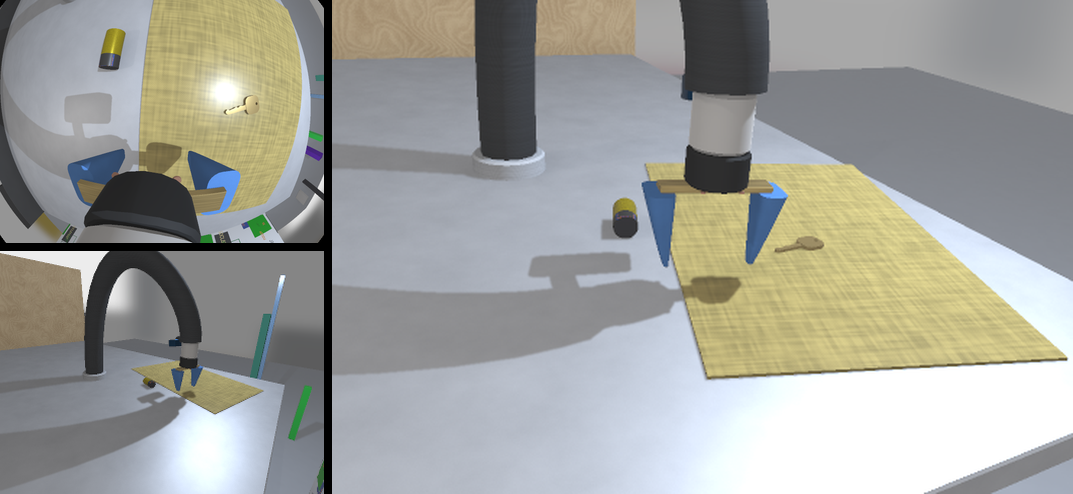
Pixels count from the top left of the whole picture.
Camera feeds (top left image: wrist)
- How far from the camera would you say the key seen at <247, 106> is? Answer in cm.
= 13.7
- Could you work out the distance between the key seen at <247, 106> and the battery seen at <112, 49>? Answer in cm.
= 18.4
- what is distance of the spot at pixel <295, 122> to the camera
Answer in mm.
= 137
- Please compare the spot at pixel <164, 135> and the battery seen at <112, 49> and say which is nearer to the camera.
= battery seen at <112, 49>
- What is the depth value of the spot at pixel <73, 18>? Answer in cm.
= 12.6
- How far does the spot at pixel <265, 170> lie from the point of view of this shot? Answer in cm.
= 15.9
